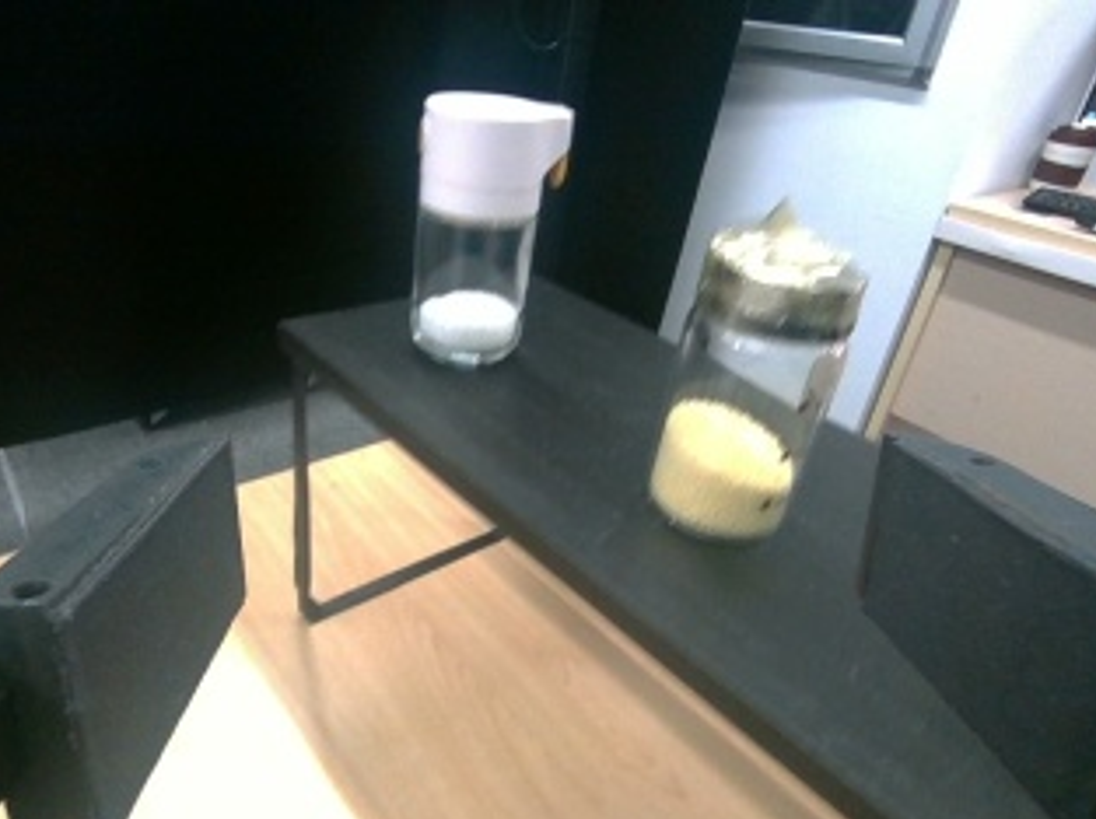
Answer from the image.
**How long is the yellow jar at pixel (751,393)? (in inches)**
I'd say 4.8 in.

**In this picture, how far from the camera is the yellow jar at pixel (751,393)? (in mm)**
I'd say 268 mm.

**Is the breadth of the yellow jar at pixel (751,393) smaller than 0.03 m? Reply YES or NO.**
NO

